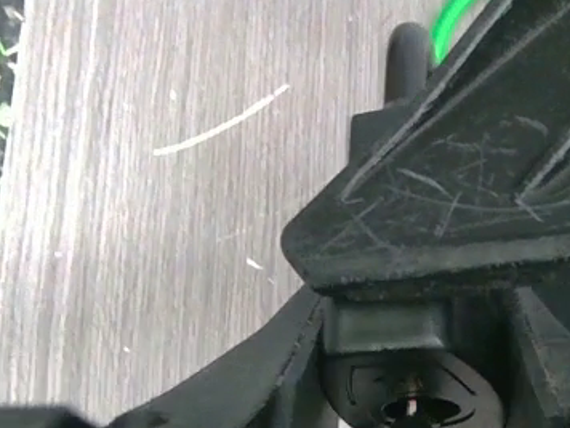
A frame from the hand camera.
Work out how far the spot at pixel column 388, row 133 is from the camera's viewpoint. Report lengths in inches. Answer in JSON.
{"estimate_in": 4.2}
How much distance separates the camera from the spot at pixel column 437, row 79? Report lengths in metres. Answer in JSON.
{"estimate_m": 0.103}
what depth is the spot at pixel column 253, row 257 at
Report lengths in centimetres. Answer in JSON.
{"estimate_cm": 36.9}
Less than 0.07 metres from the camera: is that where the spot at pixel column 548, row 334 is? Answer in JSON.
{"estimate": false}
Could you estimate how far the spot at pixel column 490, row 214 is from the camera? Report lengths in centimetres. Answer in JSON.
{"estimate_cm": 9.2}
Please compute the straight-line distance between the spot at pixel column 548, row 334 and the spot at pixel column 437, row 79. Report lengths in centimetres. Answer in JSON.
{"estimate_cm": 4.2}
